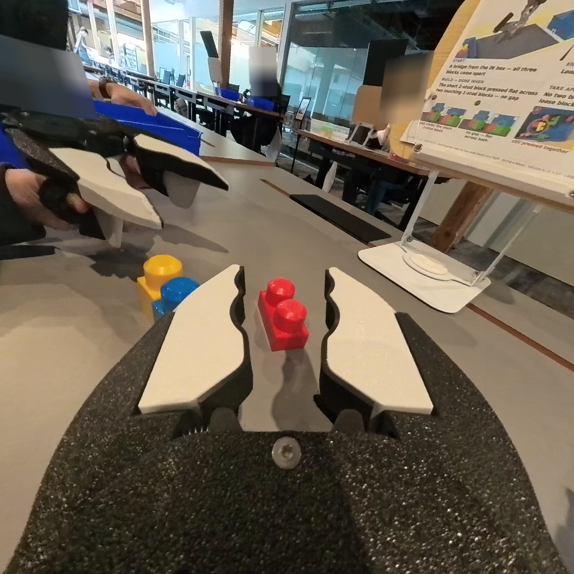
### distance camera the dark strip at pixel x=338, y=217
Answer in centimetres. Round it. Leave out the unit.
55

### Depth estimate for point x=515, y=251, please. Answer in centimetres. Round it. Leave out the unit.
293

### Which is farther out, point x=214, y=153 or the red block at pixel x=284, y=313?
point x=214, y=153

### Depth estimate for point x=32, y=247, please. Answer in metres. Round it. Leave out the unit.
0.25

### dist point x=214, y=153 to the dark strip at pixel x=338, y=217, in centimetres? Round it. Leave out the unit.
48

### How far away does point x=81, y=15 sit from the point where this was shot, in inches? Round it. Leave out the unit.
188

